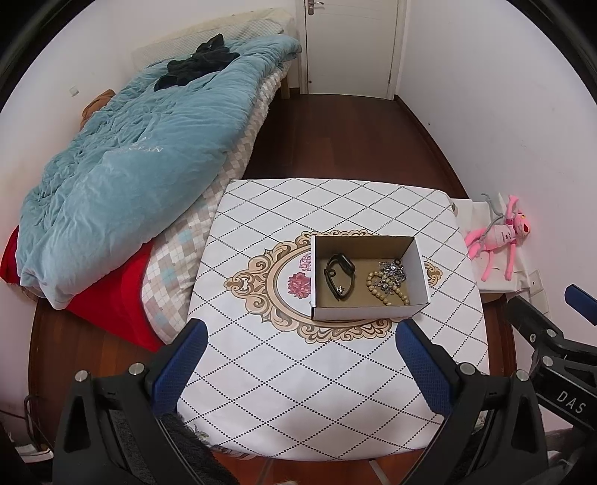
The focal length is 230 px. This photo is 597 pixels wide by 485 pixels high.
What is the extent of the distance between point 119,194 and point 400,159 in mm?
1451

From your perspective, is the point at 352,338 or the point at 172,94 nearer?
the point at 352,338

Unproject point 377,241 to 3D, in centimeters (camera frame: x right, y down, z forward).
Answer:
(12.9, -1.9, 36.7)

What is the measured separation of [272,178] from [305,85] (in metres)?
1.32

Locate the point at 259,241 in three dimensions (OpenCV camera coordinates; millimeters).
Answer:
(-80, -23, 443)

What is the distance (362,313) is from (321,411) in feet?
0.54

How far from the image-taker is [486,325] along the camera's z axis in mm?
718

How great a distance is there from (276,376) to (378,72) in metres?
2.37

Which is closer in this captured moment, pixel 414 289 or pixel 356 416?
pixel 356 416

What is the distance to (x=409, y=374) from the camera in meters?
0.30

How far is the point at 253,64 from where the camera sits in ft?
2.67

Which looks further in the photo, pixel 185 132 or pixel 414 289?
pixel 185 132

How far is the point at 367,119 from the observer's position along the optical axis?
60.69 inches

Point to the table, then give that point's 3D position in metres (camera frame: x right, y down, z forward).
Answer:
(299, 373), at (-0.002, 0.185, 0.318)

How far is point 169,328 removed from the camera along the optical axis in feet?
1.19

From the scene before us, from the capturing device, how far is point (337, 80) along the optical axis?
1.68 meters

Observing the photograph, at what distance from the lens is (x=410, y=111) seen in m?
1.53

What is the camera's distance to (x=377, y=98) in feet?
5.90

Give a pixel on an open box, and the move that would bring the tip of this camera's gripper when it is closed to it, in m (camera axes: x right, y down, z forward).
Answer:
(368, 312), offset (0.099, 0.051, 0.188)
